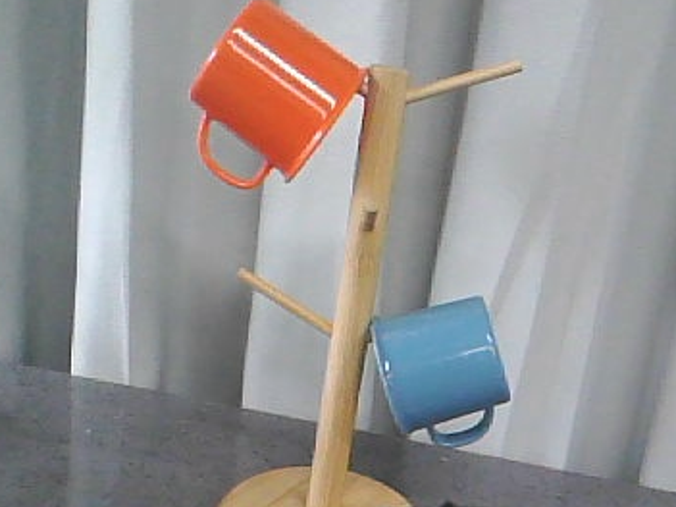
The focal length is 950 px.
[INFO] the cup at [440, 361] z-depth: 53 cm
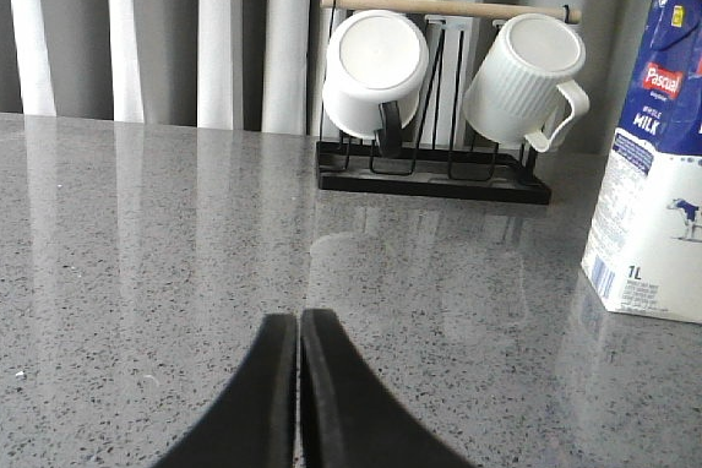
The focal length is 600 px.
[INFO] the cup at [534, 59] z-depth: 51 cm
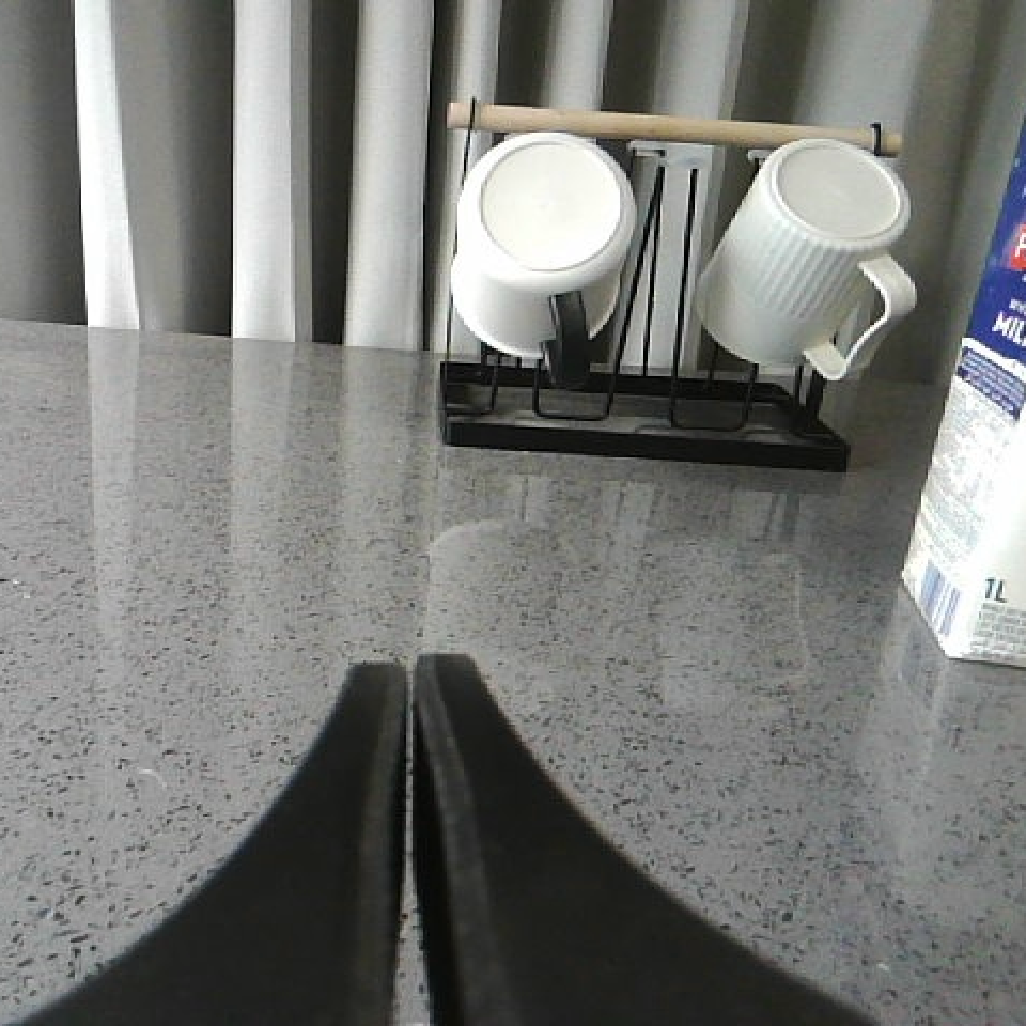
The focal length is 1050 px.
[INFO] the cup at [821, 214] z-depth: 51 cm
